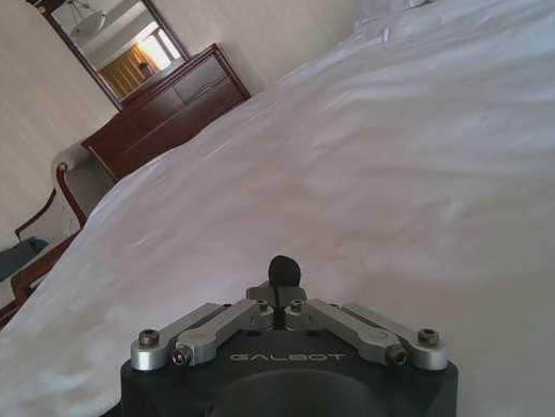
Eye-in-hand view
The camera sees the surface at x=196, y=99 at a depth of 278.4 cm.
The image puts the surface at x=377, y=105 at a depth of 51.2 cm.
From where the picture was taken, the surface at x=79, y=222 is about 270.4 cm away.
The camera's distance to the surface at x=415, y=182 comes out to 33.9 cm.
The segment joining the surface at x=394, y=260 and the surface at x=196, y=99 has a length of 269.1 cm.
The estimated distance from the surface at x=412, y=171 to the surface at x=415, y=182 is 1.8 cm.
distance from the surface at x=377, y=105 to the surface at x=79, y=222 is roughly 263.1 cm
